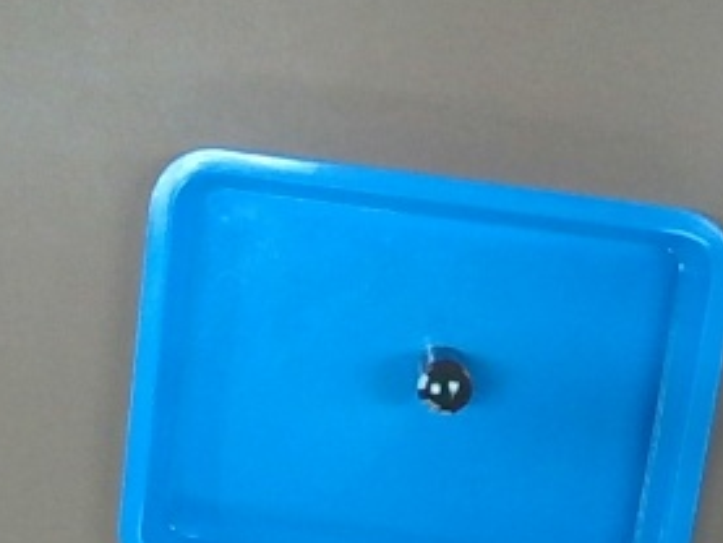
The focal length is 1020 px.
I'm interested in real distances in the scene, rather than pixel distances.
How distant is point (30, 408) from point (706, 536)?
16.69 inches

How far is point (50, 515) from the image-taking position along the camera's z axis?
63.3 centimetres

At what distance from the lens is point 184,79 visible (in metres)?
0.600

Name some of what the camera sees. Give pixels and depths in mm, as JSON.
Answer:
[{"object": "blue tray", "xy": [160, 515], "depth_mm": 616}, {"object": "capacitor", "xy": [445, 385], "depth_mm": 553}]

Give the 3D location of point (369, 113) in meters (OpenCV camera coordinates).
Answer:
(0.005, -0.092, 0.597)

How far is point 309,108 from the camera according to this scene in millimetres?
598

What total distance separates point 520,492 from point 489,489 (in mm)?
19

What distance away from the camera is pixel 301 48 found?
0.595 metres

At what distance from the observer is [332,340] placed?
61.0 cm

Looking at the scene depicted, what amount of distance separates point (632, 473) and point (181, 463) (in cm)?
27.6

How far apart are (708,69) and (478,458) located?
267 mm

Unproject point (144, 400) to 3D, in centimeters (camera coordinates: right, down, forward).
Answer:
(-12.5, 7.5, 59.1)

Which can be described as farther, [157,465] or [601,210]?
[157,465]

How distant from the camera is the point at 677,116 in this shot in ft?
1.928

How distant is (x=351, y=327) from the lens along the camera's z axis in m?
0.608

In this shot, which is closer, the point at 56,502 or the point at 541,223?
the point at 541,223

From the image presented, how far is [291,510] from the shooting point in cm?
62.3
